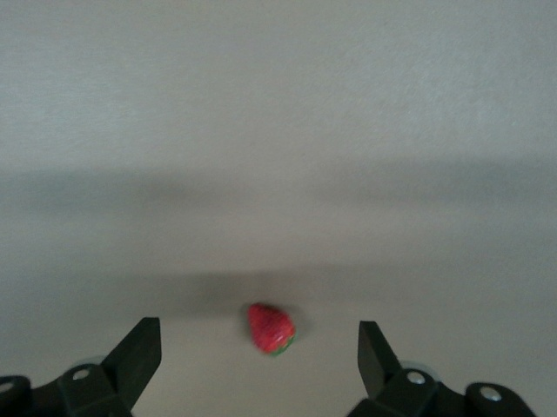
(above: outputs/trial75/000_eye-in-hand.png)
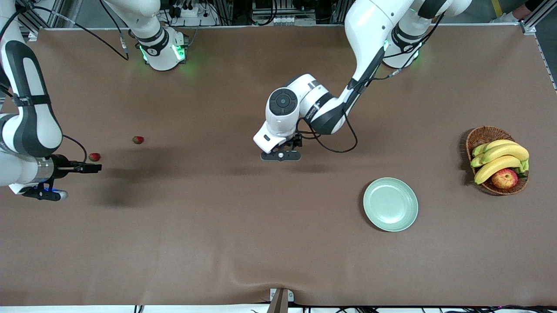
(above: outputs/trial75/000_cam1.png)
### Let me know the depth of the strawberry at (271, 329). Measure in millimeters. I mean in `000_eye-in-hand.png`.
230

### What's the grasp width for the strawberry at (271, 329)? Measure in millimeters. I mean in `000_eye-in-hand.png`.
30

